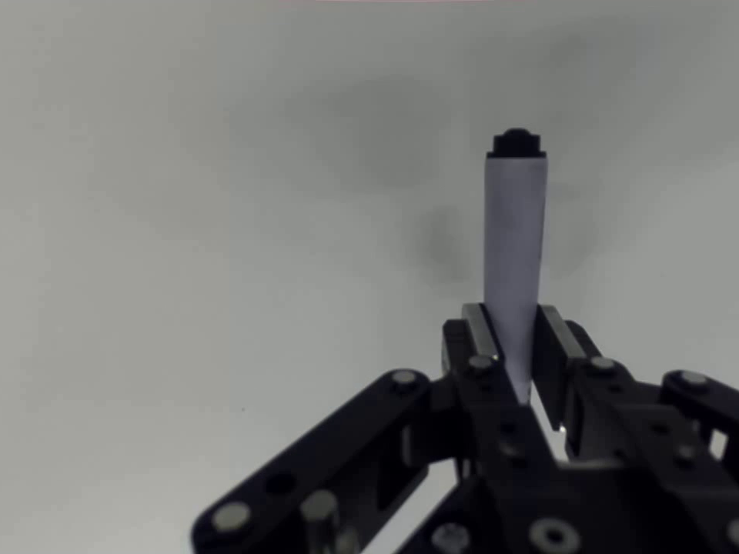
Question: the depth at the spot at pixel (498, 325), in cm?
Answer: 15.7

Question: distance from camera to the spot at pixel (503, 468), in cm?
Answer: 8.4

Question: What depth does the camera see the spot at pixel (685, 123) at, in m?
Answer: 0.165

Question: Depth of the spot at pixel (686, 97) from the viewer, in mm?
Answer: 163

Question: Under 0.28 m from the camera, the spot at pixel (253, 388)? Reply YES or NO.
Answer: YES

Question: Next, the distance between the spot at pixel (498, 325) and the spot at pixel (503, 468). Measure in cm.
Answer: 7.7

